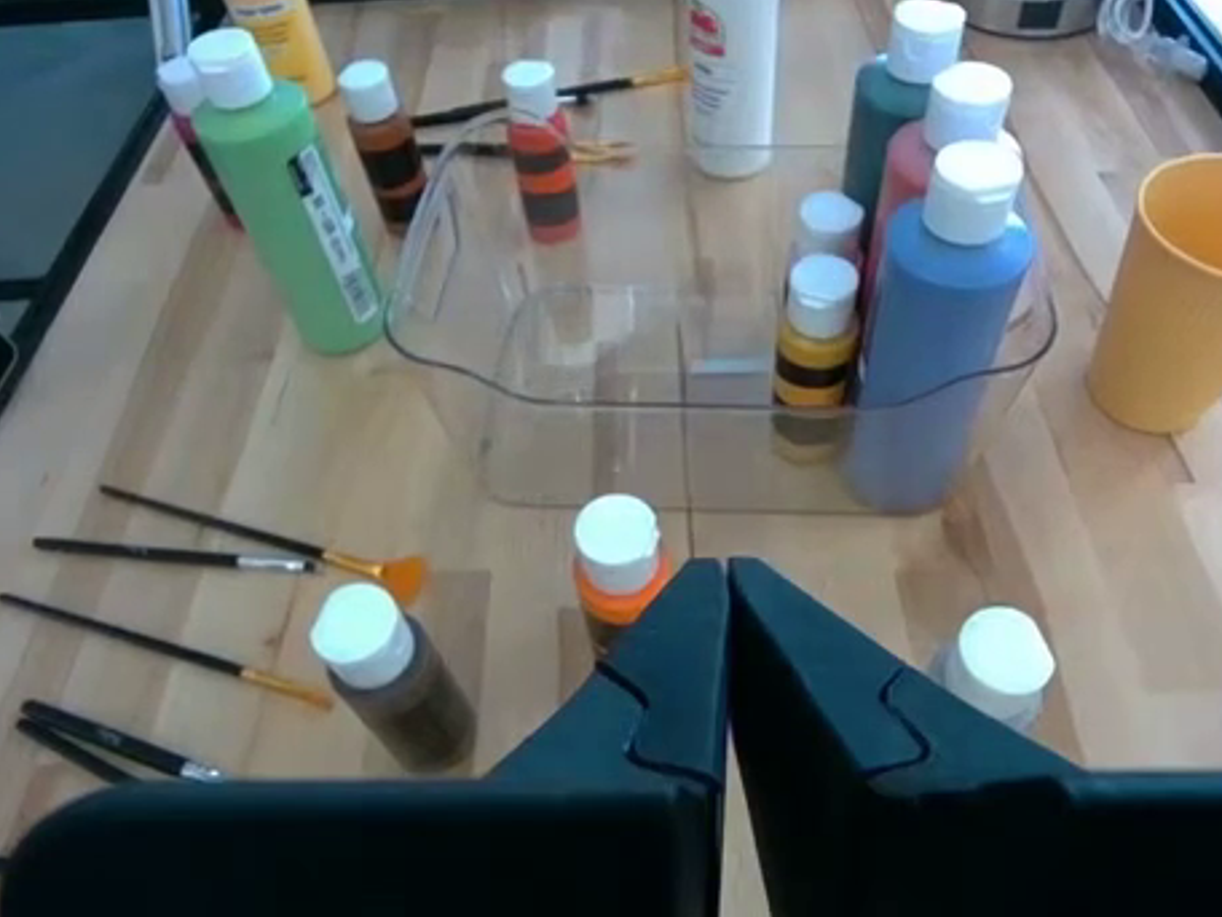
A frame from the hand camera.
<question>Out of the green paint bottle at (253, 121) and the smooth white cap at (360, 634), which is the smaller object in actual size?</question>
<answer>The smooth white cap.</answer>
<question>Is the smooth white cap at (360, 634) closer to the camera or farther from it than the white bottle at (719, 28)?</question>
<answer>Closer.</answer>
<question>right or left: to end up in the horizontal centre of the frame, which way does the smooth white cap at (360, 634) move?</question>
<answer>Right.</answer>
<question>Taking the green paint bottle at (253, 121) as reference, does the white bottle at (719, 28) lie to the right or left of it in the picture?</question>
<answer>Right.</answer>
<question>I need the image direction: is the white bottle at (719, 28) up or down from the smooth white cap at (360, 634) in this shot?</question>
<answer>Up.</answer>
